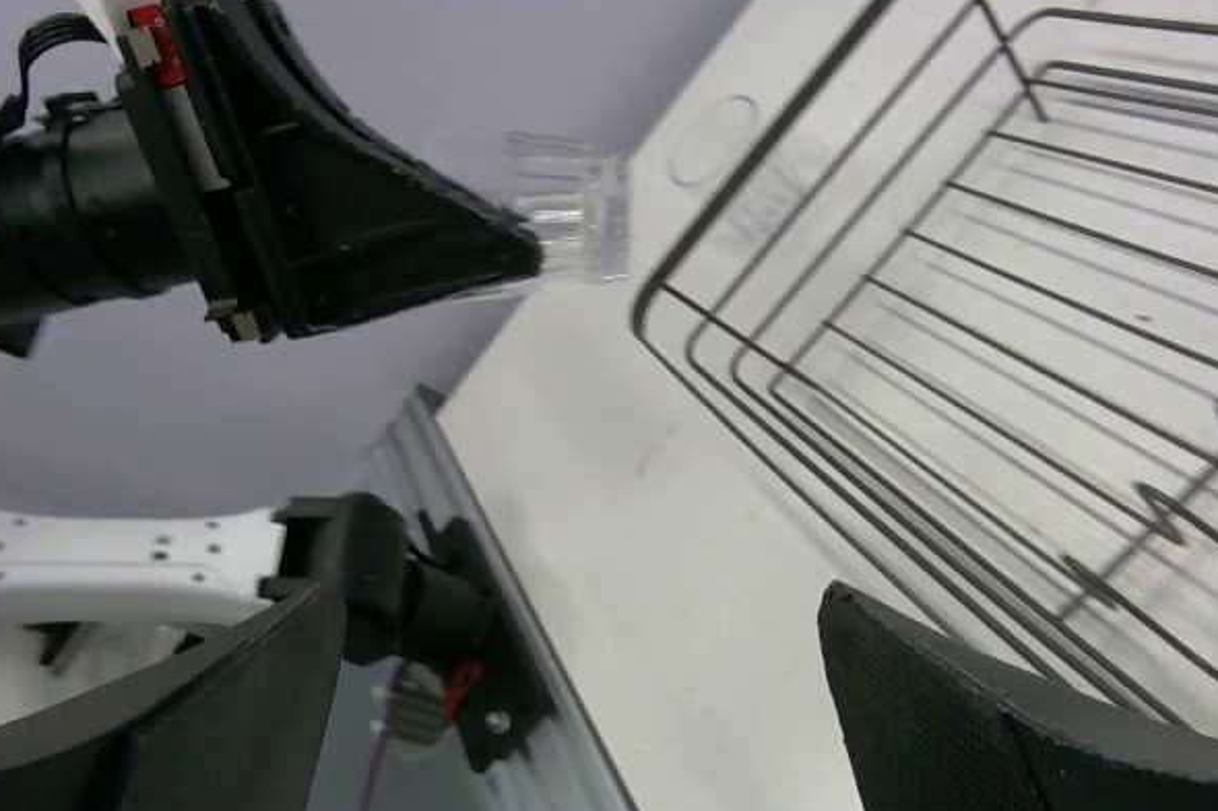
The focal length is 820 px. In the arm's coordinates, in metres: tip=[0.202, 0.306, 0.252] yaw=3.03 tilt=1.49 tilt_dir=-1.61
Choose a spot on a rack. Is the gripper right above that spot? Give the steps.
Rack: at (960, 343)
Going straight down, the gripper lands at: (1018, 798)
Error right in the image ≈ 0.032 m (measured in the arm's xy plane; from this camera angle, the point appears left of the landing spot)
Error up in the image ≈ 0.202 m
Image right, in the arm's axes = (cos(yaw), sin(yaw)) = (cos(3.03), sin(3.03)) = (-0.994, 0.111)
Image up, in the arm's axes = (-sin(yaw), cos(yaw)) = (-0.111, -0.994)
Move = error right * image right + error up * image up = 0.032 * (-0.994, 0.111) + 0.202 * (-0.111, -0.994) = (-0.054, -0.197) m
Goal = tip + move = (0.202, 0.306) + (-0.054, -0.197) = (0.148, 0.109) m
Distance to move = sqrt((-0.054)^2 + (-0.197)^2) = 0.204 m
Lined up (within 0.02 m)? 0.204 >= 0.02, so no
